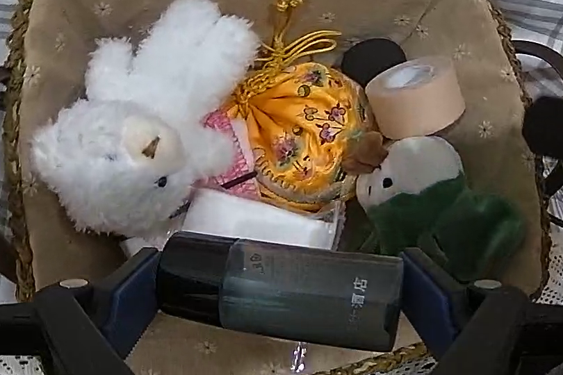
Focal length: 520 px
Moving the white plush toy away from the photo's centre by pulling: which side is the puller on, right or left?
left

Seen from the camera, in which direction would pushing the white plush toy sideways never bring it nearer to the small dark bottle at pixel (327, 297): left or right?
left

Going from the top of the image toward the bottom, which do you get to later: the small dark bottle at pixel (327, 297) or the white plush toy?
the small dark bottle

